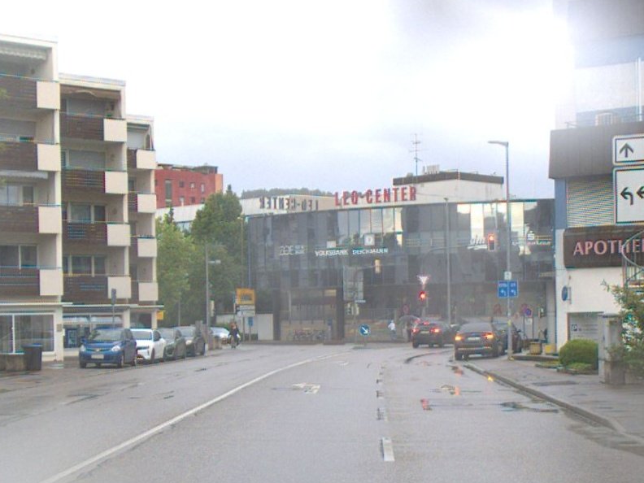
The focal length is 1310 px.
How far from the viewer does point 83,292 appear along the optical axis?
7083 cm

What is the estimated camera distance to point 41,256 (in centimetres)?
6256

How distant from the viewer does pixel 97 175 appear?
72179mm

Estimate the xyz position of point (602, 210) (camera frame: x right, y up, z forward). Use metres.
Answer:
(5.05, 0.53, 23.72)

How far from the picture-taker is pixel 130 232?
2887 inches

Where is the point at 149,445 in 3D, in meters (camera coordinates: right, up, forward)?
(-2.15, -2.41, 16.21)

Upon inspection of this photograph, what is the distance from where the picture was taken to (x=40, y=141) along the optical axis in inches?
2470

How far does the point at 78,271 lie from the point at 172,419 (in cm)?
5407

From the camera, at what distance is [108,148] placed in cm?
7481

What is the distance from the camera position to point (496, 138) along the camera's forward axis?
2406cm

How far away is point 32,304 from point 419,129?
39105 millimetres

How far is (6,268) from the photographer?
58.9 meters

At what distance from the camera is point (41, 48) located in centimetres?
6146

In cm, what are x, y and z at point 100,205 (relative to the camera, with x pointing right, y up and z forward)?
(-1253, 192, 7448)

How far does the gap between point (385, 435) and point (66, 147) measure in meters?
57.9
